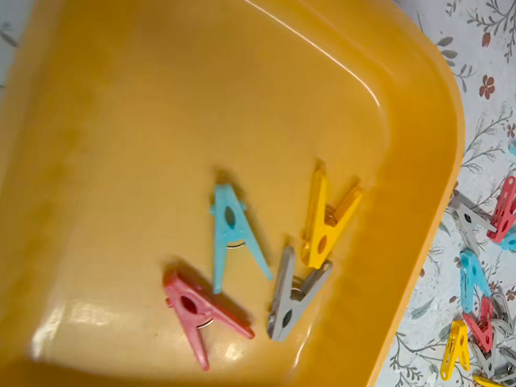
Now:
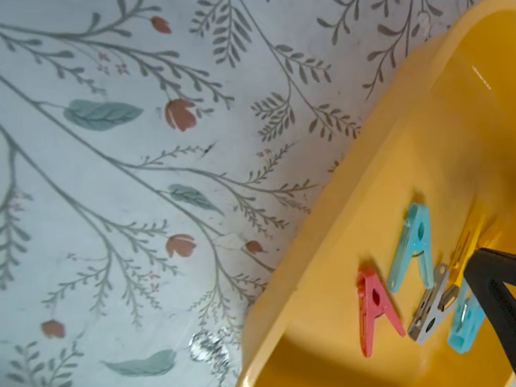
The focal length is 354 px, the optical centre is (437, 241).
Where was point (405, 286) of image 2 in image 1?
[235, 282]
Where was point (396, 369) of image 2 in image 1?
[262, 371]
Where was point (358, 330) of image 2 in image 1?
[187, 345]
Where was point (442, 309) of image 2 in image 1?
[299, 298]
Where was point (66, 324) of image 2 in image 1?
out of view
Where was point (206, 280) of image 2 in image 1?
out of view
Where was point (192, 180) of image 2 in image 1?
out of view
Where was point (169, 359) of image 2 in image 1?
out of view
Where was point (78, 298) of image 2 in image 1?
out of view
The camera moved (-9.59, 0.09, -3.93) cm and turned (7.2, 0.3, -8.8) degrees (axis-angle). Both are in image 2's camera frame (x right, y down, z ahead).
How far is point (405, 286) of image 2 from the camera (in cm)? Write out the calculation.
In image 1: (235, 282)
Lens distortion: small
Corrected for the turn = (235, 282) rotated by (-7.2, -0.3, 8.8) degrees = (222, 295)
Parallax in x = 222 - 405 = -183 px
Pixels from centre = 222 - 437 = -215 px
Depth = (focal length * move right - pixels from centre * move ahead) / parallax = (354 * (-9.59) - (-215) * (-3.93)) / (-183) = (-3394.86 - 844.95) / (-183) = -4239.81 / (-183) = 23.2 cm
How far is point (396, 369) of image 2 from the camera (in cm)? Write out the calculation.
In image 1: (262, 371)
Lens distortion: small, but non-square pixels can throw off triangulation
Depth by eye ≈ 25.3 cm
